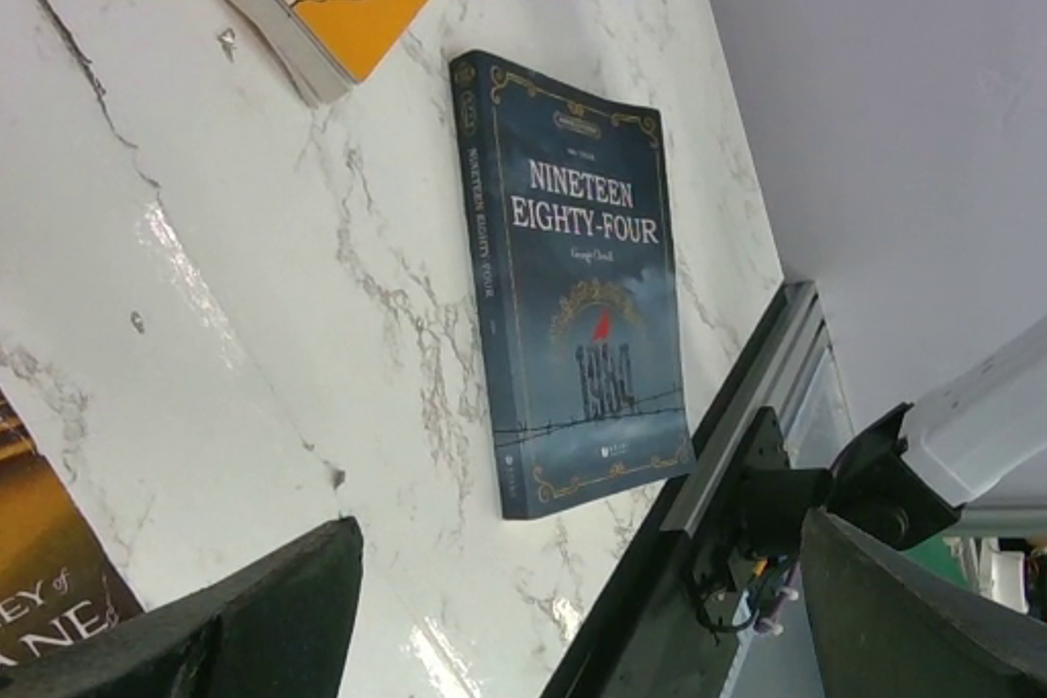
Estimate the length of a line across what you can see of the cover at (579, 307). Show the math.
Actual size ≈ 20.8 cm
Opposite edges: (554, 80), (600, 495)
Size in the image = √((600 − 554)² + (495 − 80)²) = 418 px
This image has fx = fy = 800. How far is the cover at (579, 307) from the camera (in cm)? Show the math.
Depth = focal length × actual size ÷ size in the image = 800 × 20.8 ÷ 418 = 39.8 cm
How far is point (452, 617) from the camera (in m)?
0.339
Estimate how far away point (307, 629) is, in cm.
12.0
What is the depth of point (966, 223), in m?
0.707
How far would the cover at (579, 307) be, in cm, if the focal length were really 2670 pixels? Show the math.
Depth = focal length × actual size ÷ size in the image = 2670 × 20.8 ÷ 418 = 132.9 cm
